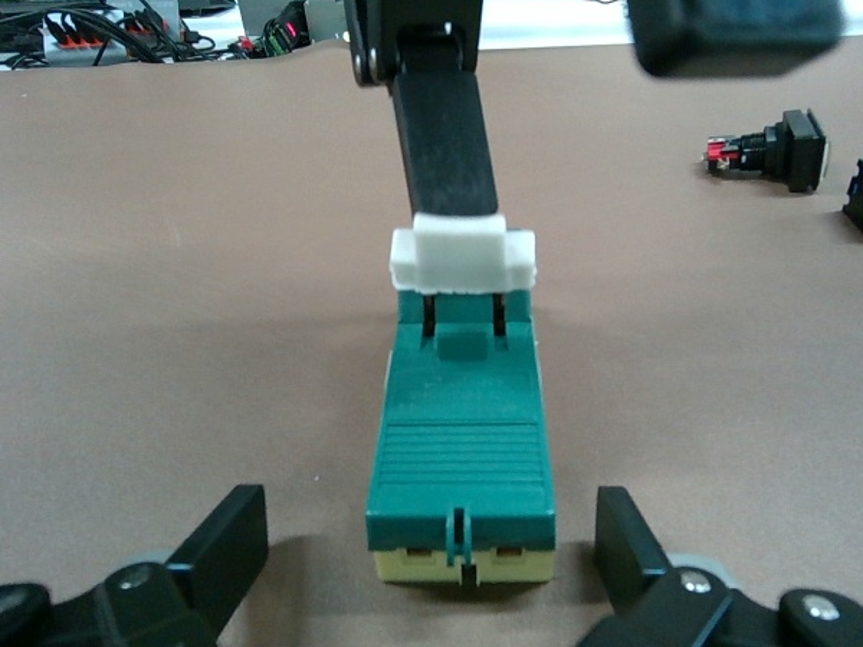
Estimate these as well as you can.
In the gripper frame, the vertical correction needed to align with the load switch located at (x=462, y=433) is 3.3 centimeters up.
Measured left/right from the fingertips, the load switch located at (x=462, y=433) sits 1.0 centimeters right.
